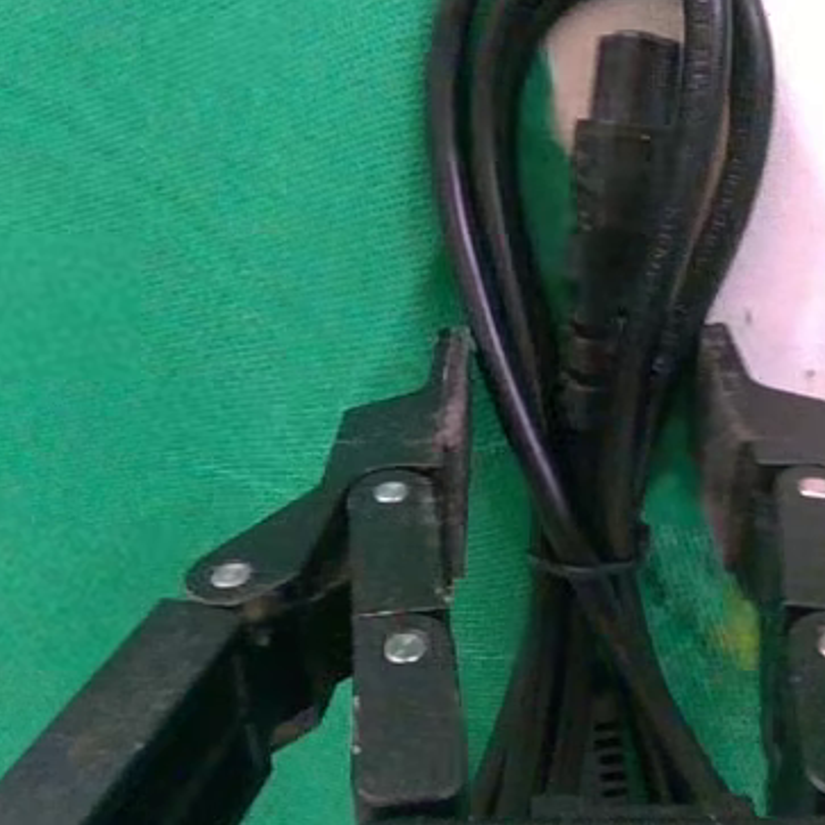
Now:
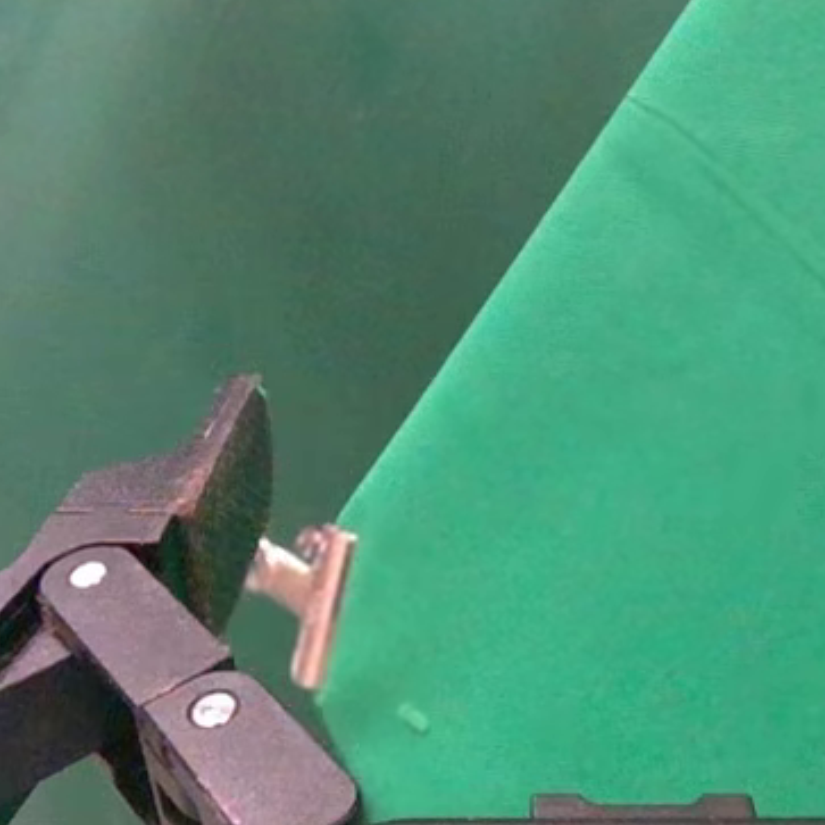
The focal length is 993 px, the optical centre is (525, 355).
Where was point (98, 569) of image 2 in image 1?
on the gripper
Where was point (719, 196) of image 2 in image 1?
out of view
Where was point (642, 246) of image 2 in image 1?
out of view
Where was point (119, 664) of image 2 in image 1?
on the gripper
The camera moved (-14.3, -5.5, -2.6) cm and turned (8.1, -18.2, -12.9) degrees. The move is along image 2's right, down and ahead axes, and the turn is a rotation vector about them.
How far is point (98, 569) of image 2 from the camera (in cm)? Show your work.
Same point in image 1: it moves with the camera, so can't triangulate
Depth ~ 10.5 cm
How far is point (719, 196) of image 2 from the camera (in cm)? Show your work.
Same point in image 1: out of view, so can't triangulate
Depth ~ 31.8 cm
